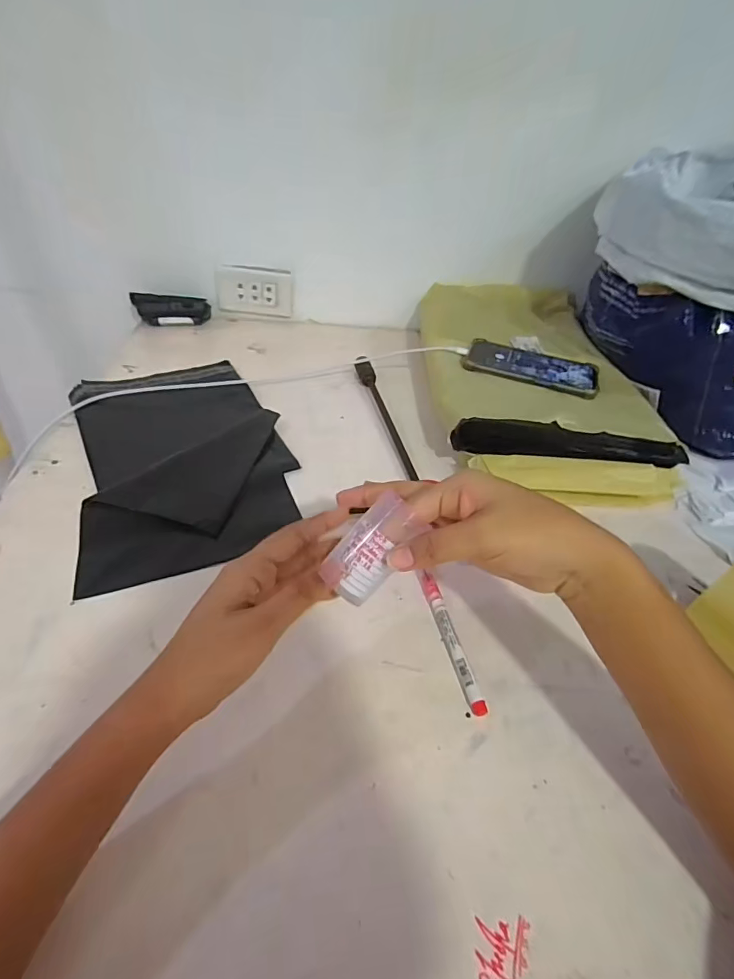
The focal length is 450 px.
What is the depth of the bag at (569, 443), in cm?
49.4
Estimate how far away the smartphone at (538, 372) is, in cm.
58.9
